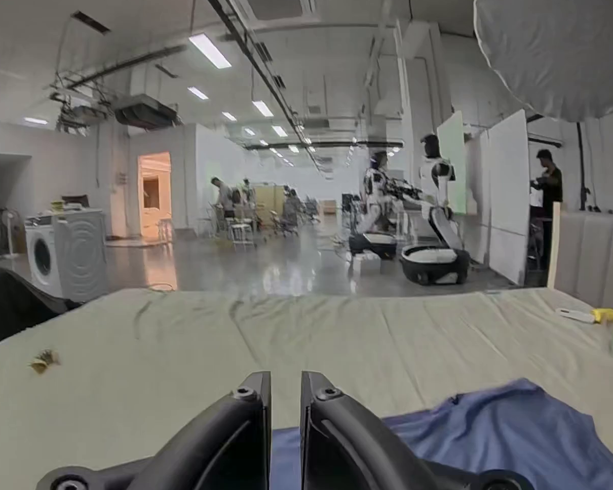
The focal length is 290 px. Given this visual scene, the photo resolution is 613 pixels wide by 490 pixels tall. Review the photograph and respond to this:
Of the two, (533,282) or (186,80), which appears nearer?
(533,282)

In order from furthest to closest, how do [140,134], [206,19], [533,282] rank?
[140,134], [206,19], [533,282]

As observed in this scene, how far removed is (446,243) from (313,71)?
6.150 m

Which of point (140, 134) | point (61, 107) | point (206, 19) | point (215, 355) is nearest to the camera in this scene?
point (215, 355)

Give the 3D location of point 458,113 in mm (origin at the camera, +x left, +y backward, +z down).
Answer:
(-2154, -3444, -1831)

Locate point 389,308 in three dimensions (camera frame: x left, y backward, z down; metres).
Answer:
(-0.288, -0.955, 0.217)

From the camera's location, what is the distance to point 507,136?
2.539 m

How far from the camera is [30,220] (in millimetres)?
1786

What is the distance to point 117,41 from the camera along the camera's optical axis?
13.785 feet

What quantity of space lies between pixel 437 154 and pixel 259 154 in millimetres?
5554

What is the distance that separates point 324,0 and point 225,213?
16.993ft

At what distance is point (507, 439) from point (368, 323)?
0.535 meters

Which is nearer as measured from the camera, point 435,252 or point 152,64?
point 435,252

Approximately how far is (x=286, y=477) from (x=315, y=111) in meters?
8.420

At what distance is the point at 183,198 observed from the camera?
6.954 m

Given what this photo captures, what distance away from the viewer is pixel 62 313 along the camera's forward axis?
0.812m

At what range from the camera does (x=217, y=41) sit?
3981 mm

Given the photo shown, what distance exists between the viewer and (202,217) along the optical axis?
22.945 ft

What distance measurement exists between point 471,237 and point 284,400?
415.2cm

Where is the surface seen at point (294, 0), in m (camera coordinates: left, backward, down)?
(0.087, -2.617, -2.890)

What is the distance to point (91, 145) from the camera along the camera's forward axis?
6.069 meters

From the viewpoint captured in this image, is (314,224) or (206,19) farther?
(314,224)

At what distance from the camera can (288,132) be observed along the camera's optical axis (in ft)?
25.056
